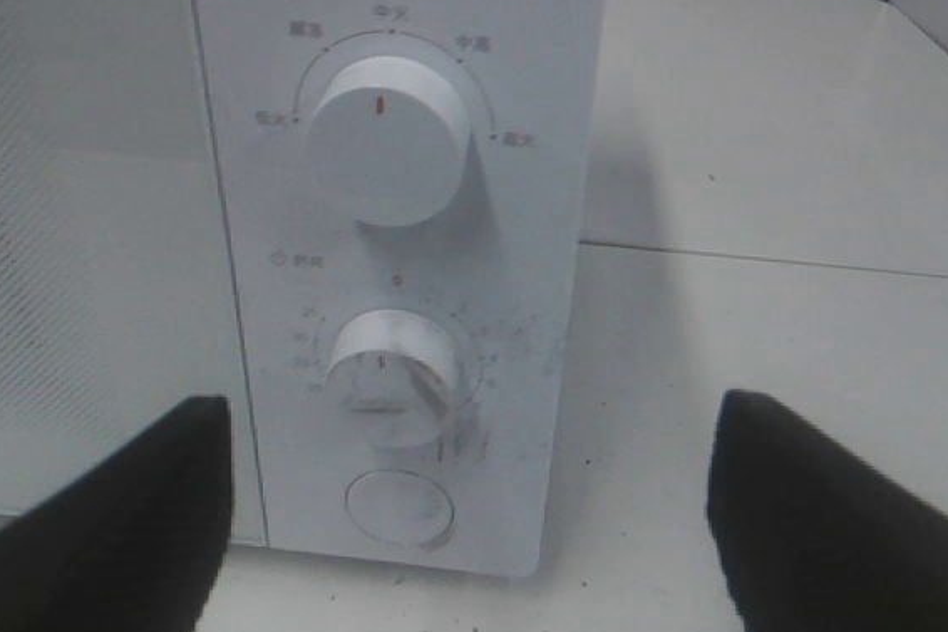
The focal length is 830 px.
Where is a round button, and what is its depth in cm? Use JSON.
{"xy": [401, 507], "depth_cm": 27.5}
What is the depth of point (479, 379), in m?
0.243
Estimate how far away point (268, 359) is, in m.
0.248
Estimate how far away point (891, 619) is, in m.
0.076
